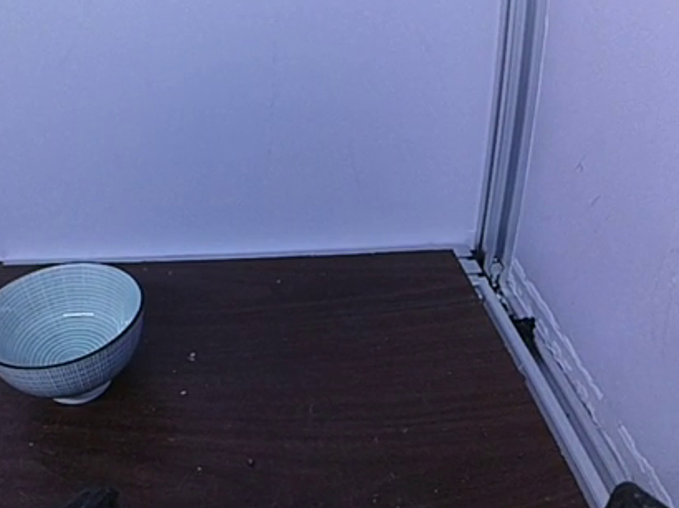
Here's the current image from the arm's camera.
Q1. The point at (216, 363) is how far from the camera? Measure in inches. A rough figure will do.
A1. roughly 14 inches

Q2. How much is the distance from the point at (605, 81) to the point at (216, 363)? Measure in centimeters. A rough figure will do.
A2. roughly 33 centimeters

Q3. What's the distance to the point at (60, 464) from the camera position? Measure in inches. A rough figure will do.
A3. roughly 11 inches

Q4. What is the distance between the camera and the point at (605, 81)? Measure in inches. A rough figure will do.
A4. roughly 13 inches

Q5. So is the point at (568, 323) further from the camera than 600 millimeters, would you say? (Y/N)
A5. N

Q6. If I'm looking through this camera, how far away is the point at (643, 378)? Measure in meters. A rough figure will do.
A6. roughly 0.32 meters

